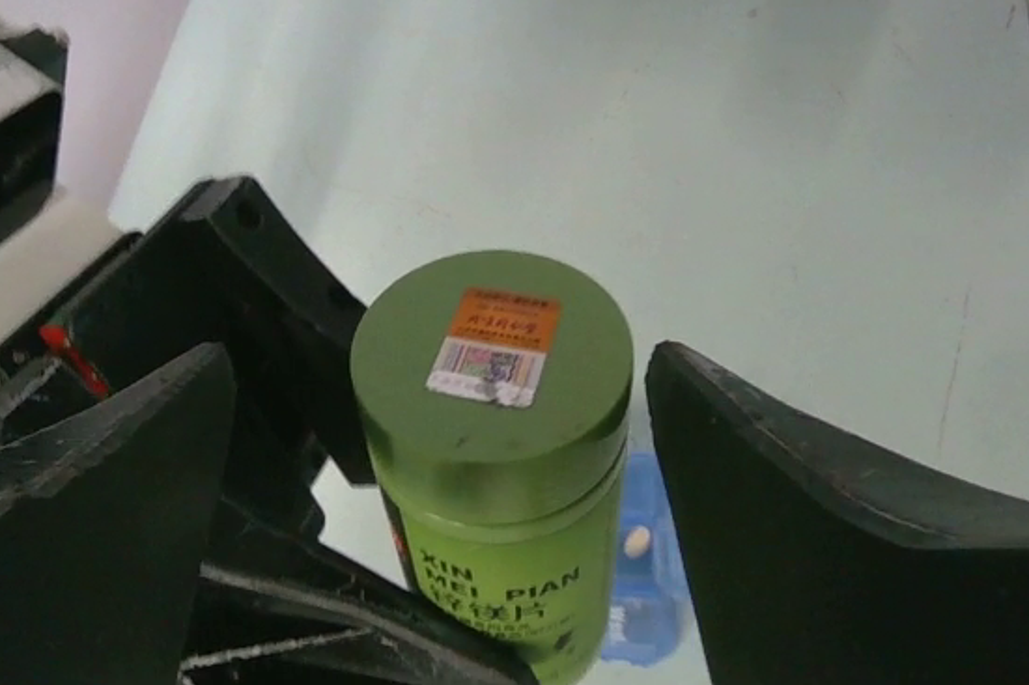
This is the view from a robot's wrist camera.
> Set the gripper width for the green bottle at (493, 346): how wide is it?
Probably around 4.2 cm.
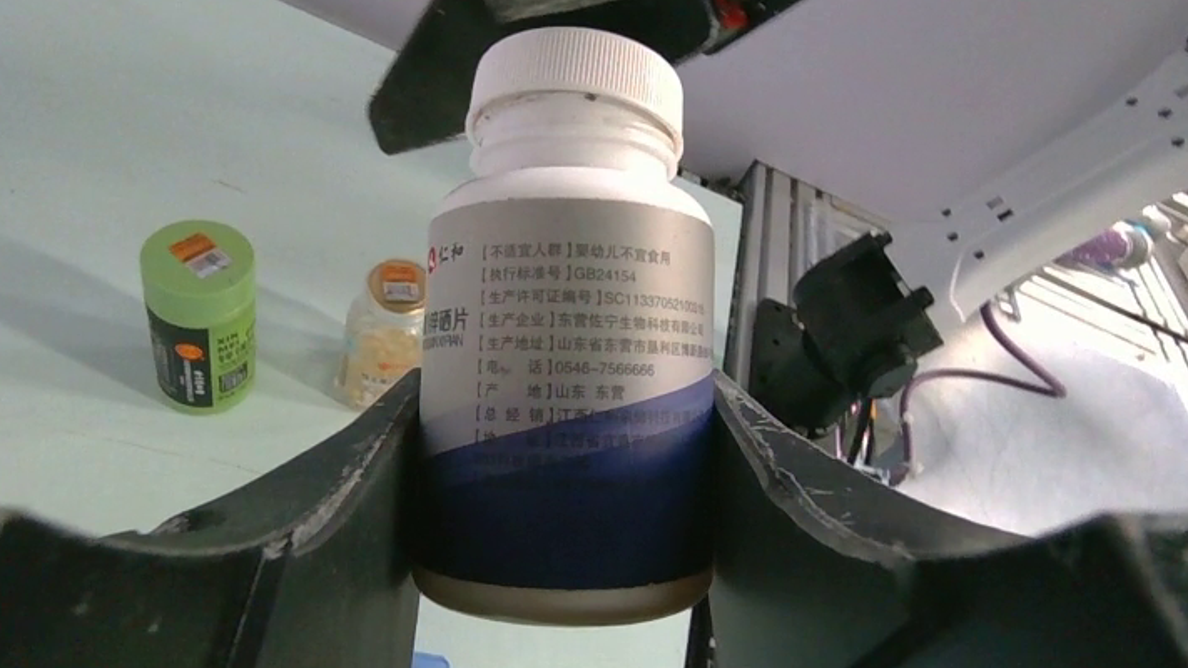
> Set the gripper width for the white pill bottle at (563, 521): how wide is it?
Probably around 4.8 cm.
